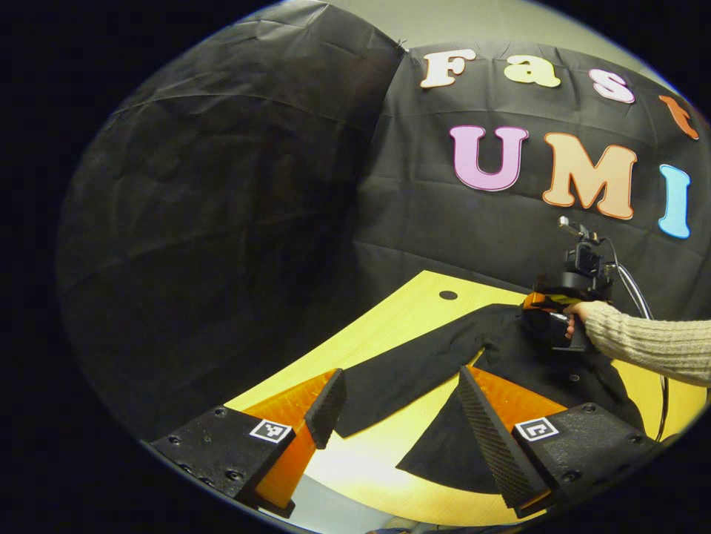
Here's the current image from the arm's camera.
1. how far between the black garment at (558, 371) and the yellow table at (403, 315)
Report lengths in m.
About 0.342 m.
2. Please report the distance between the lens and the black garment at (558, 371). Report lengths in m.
About 0.240 m.
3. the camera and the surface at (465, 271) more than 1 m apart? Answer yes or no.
No.
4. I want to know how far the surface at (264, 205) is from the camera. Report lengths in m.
About 0.565 m.
